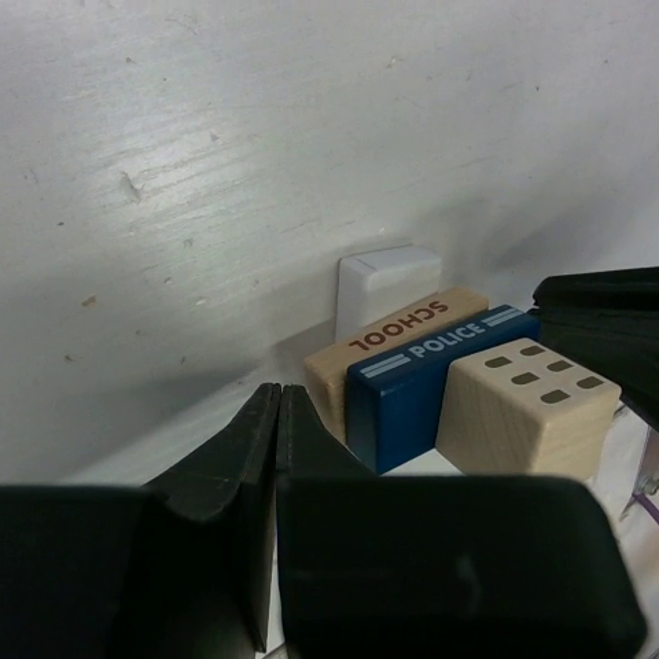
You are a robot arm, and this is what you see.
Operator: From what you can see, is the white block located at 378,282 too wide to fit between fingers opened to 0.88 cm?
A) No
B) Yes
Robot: B
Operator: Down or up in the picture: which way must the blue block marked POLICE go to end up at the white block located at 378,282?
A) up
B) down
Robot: A
